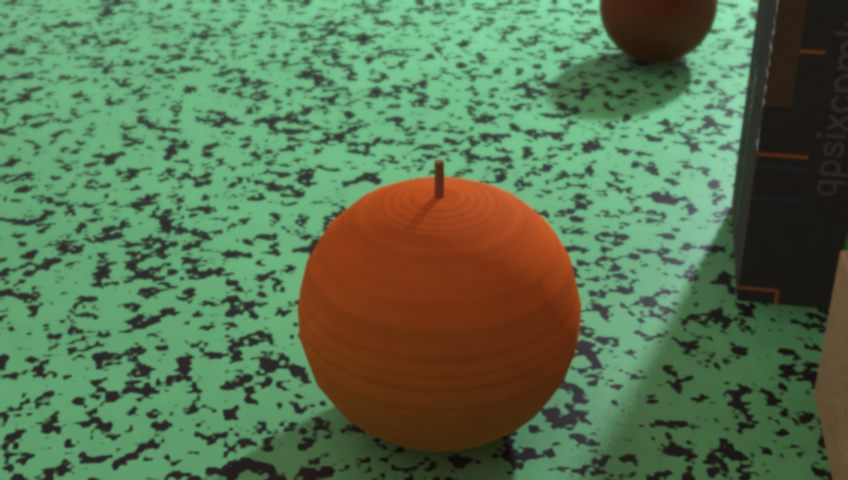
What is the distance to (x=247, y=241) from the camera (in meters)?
0.445

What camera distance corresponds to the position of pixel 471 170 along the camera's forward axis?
1.628 feet

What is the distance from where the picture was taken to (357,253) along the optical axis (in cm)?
30.9

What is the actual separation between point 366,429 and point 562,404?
2.62 inches

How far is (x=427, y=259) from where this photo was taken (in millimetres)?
302

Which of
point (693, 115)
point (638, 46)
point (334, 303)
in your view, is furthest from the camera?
point (638, 46)

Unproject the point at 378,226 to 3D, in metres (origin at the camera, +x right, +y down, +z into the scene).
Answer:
(-0.012, -0.003, 0.312)

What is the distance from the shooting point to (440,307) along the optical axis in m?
0.298

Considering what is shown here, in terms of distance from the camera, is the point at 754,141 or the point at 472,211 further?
the point at 754,141

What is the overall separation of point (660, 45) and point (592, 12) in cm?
10.2

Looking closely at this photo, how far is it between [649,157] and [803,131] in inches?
5.27

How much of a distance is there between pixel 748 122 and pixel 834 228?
0.178 ft

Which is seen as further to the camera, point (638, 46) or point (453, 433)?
point (638, 46)

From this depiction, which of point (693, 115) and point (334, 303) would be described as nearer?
point (334, 303)

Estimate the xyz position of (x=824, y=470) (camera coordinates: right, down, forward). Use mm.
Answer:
(109, 63, 331)

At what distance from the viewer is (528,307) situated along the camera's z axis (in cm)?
30.5

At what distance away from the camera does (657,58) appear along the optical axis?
58.5 centimetres

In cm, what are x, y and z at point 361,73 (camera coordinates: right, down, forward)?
(-3.0, -8.1, 59.1)

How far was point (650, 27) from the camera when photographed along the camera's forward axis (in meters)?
0.569

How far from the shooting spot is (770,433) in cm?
34.6

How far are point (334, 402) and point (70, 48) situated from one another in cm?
36.9

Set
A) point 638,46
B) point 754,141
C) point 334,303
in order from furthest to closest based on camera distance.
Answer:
point 638,46 > point 754,141 > point 334,303
